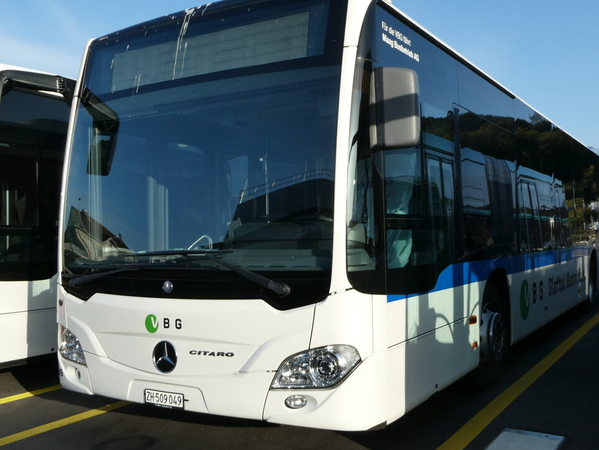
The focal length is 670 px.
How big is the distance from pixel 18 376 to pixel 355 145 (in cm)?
544

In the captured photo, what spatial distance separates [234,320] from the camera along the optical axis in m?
4.09

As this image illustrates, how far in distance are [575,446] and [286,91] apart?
3244 mm

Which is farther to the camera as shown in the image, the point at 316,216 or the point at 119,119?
the point at 119,119

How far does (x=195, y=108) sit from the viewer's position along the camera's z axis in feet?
14.8

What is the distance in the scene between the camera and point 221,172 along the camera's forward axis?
4.33 m

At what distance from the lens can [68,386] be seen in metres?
4.97

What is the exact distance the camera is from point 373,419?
3962mm

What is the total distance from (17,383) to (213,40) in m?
4.64

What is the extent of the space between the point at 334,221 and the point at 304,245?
237 mm

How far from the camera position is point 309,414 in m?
3.91

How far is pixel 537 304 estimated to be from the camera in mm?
8026

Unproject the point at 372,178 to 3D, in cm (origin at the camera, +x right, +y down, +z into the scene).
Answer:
(45, -29, 408)

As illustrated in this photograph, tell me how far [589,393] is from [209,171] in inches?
169

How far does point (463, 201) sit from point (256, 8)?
243 cm

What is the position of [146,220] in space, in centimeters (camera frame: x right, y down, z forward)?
(-104, -3, 459)

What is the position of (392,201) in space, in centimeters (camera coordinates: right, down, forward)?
(60, -15, 430)

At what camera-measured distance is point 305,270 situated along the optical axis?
3.93 metres

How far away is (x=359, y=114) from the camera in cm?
403
